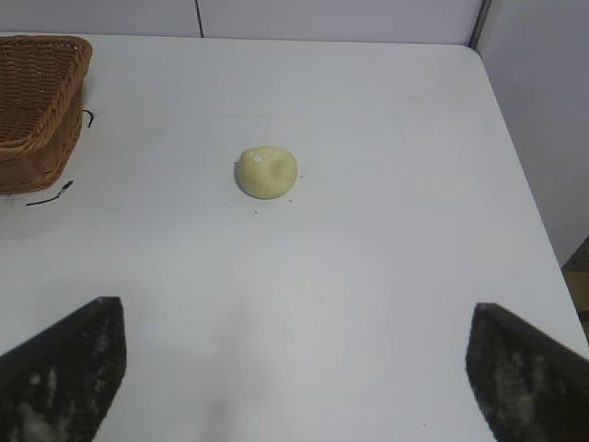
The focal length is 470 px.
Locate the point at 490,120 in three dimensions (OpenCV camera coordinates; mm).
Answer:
(225, -106, 557)

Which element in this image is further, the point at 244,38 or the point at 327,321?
the point at 244,38

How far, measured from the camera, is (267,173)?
1.511 feet

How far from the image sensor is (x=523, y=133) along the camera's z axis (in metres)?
0.736

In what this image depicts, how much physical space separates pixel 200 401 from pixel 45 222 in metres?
0.242

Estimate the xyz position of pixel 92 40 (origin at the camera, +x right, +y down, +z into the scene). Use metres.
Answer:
(-0.294, -0.244, 0.683)

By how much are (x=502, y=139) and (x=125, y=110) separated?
442 mm

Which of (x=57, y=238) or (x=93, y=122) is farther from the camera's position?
(x=93, y=122)

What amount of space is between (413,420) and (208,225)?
0.807 feet

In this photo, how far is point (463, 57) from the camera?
0.642m

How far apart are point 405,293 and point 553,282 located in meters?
0.131

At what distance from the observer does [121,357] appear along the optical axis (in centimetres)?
11.9

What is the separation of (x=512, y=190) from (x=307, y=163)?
21.2 centimetres

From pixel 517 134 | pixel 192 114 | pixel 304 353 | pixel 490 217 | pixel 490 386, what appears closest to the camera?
pixel 490 386

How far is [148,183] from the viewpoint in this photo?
19.40 inches

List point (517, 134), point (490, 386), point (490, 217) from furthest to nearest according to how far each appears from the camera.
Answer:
point (517, 134) > point (490, 217) > point (490, 386)

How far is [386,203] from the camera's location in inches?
18.62

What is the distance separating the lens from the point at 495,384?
0.108 m

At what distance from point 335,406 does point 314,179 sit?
232 mm

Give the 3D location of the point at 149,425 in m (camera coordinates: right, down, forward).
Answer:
(-0.105, 0.152, 0.337)

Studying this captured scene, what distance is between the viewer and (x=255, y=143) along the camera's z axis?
1.750 feet

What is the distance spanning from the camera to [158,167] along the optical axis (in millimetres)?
509
